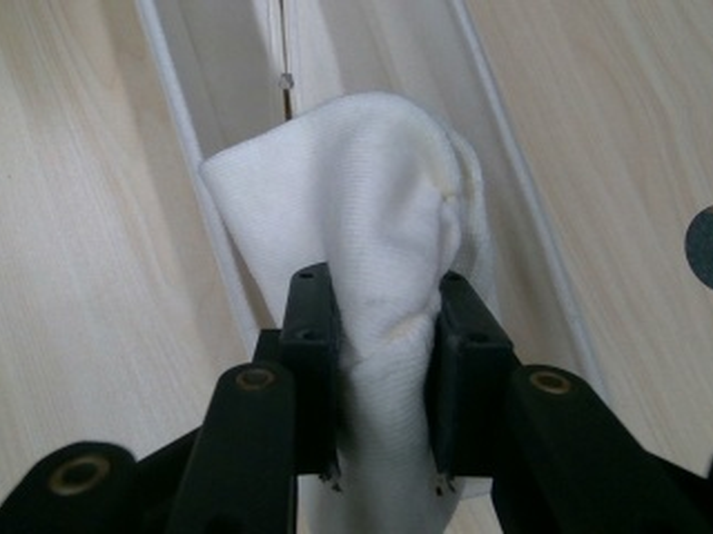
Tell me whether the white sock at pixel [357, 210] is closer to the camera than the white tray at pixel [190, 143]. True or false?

true

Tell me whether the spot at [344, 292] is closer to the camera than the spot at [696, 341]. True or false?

true

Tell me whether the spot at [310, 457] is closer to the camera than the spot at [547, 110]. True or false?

true

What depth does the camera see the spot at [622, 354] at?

26.2 centimetres

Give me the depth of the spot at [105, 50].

25.6 centimetres

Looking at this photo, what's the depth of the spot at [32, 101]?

25.0 centimetres

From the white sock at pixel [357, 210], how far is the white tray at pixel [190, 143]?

8.7 centimetres

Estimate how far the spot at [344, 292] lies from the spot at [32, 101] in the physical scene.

25.6 centimetres

